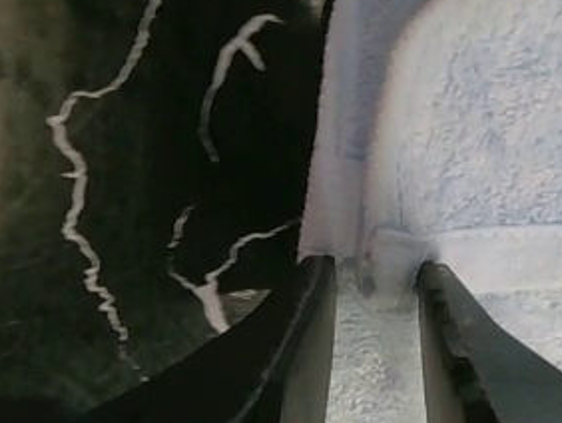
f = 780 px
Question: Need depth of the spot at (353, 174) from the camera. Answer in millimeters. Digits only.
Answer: 145

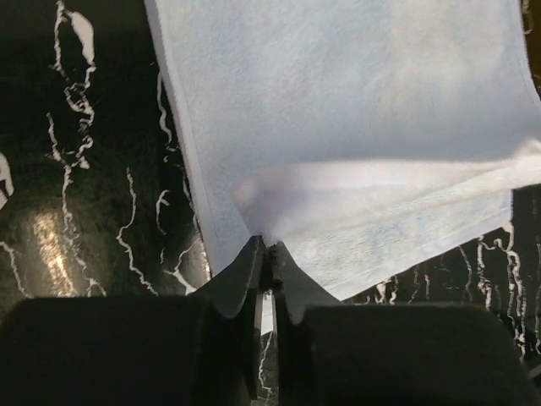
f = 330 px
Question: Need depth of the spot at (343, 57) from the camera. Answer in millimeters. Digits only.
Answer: 243

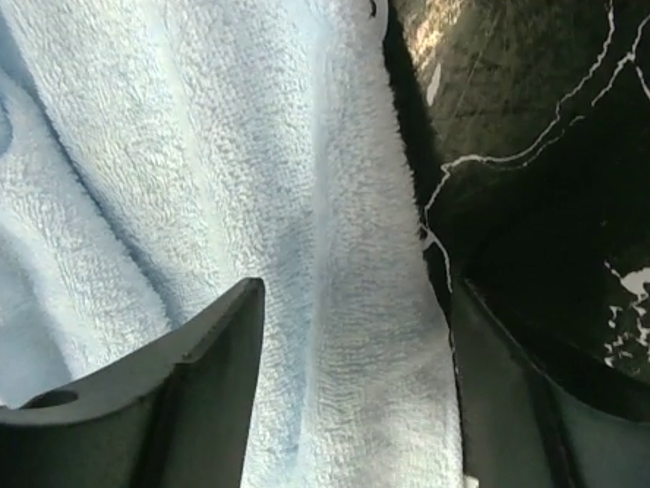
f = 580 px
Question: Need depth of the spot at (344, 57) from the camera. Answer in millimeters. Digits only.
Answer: 131

